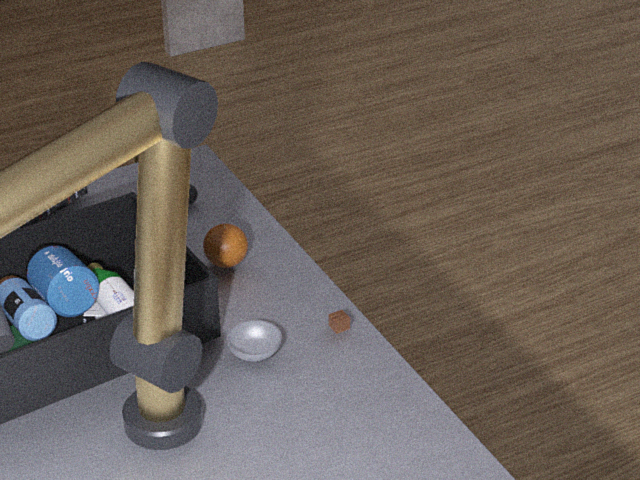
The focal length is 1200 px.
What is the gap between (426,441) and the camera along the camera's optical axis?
176.9 cm

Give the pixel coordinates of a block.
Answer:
(339, 321)

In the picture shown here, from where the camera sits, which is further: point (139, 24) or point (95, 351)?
point (139, 24)

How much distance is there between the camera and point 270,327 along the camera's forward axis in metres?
1.95

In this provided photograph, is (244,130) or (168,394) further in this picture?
(244,130)

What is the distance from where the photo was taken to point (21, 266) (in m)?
2.04

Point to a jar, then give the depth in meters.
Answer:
[26,309], 1.857 meters

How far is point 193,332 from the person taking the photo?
1.93 metres

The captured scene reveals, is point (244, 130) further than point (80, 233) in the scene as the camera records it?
Yes

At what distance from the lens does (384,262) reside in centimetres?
350.6

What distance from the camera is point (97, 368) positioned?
1852 mm

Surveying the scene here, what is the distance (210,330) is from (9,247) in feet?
1.22

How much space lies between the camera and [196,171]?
2388mm

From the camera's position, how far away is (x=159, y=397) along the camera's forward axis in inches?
67.91

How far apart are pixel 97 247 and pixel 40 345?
37.2 centimetres

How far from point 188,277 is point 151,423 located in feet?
1.03

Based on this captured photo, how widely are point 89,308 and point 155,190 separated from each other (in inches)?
17.14

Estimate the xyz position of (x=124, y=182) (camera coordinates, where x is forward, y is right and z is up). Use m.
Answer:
(2.355, -0.382, 0.112)

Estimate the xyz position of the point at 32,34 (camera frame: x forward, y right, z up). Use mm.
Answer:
(4768, -1138, 813)
